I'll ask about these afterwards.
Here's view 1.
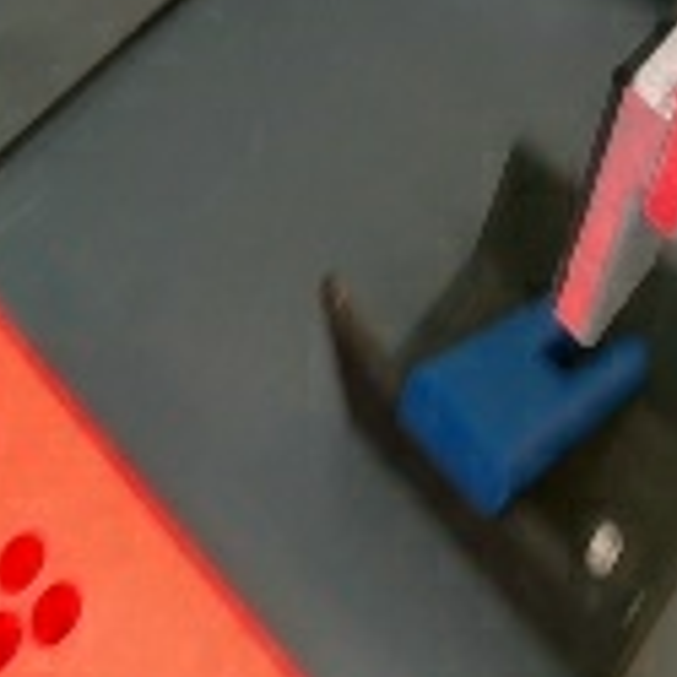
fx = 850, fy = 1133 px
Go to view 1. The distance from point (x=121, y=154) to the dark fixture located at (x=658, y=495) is 27.1 cm.
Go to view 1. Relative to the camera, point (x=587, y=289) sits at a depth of 12.4 cm.
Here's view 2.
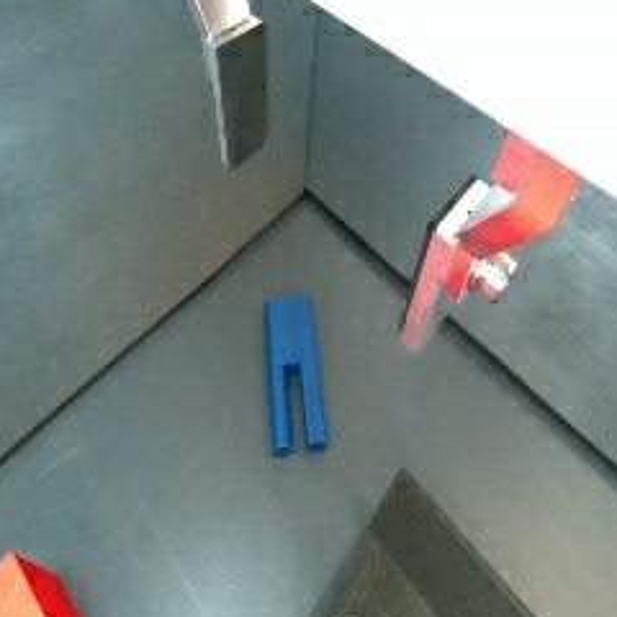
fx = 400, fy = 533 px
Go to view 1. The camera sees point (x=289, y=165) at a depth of 39.8 cm.
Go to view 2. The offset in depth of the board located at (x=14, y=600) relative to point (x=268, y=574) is -5.4 cm.
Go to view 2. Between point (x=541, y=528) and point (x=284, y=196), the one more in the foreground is point (x=541, y=528).
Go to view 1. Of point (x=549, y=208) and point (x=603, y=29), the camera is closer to point (x=549, y=208).
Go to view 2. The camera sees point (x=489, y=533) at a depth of 27.4 cm.
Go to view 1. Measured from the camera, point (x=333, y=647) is 30.7 cm away.
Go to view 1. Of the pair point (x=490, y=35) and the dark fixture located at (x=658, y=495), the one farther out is point (x=490, y=35).
